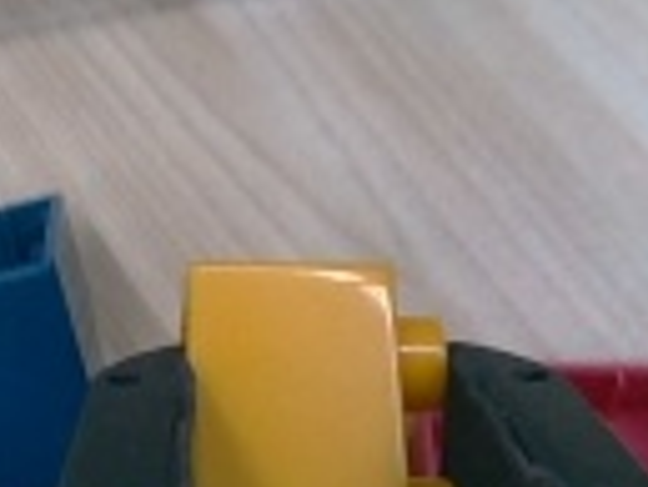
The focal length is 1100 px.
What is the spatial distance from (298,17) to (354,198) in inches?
1.20

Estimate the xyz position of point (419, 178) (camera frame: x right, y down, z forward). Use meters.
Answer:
(0.013, -0.009, 0.155)

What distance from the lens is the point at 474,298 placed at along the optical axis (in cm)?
14.8

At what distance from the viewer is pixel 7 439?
0.117 meters

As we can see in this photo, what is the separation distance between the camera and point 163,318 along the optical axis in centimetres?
14.5

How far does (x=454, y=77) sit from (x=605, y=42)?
23mm

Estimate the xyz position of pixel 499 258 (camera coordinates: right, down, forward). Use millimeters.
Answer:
(23, 2, 150)

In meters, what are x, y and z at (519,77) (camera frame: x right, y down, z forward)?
(0.027, -0.023, 0.162)

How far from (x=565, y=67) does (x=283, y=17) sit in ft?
0.135

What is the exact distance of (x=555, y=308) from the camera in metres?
0.147

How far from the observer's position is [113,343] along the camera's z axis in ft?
0.471

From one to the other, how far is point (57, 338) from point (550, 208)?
0.072 m

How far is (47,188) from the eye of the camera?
15.2 centimetres

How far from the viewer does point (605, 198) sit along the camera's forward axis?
154mm

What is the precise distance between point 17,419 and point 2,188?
4.6cm

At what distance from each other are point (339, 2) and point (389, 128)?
0.87 inches

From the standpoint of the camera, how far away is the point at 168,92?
0.159 metres

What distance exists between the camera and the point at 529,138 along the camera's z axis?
0.518 feet
